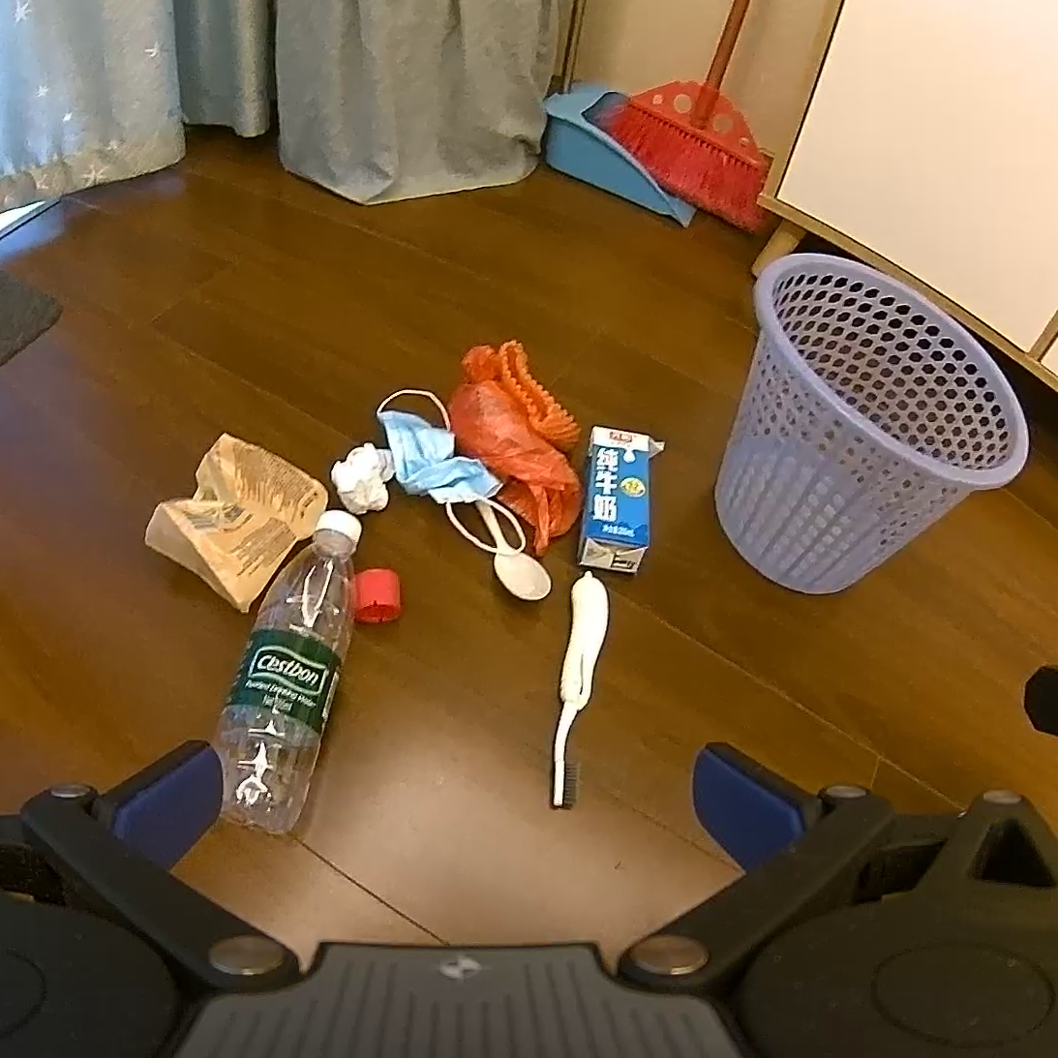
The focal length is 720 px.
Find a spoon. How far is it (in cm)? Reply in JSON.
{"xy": [522, 569], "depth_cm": 53.8}
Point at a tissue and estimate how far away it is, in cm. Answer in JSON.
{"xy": [362, 477], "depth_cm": 55.1}
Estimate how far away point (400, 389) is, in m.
0.653
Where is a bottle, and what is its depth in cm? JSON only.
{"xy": [287, 680], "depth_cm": 42.3}
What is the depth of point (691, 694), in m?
0.509
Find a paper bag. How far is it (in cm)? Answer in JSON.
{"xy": [234, 521], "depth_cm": 48.9}
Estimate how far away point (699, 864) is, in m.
0.439
